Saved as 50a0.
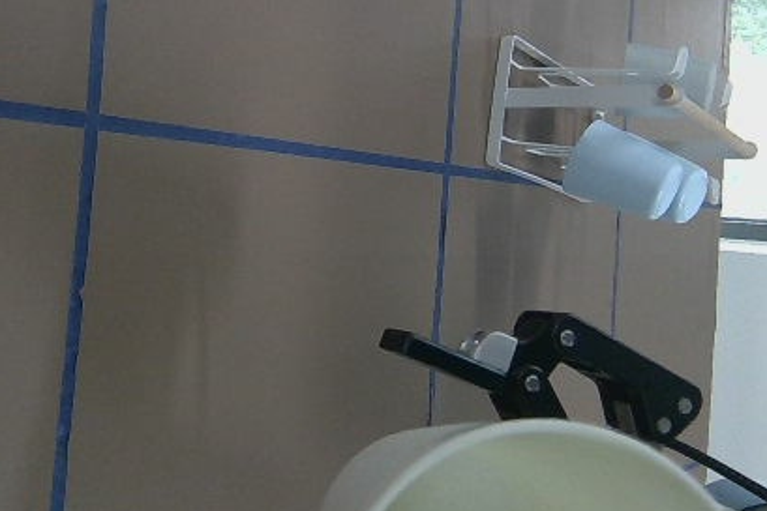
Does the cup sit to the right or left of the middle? right
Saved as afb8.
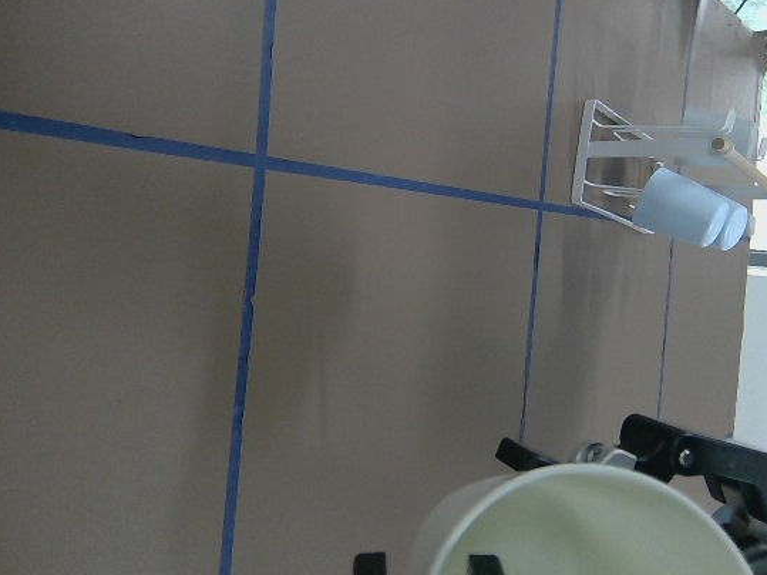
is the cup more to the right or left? right
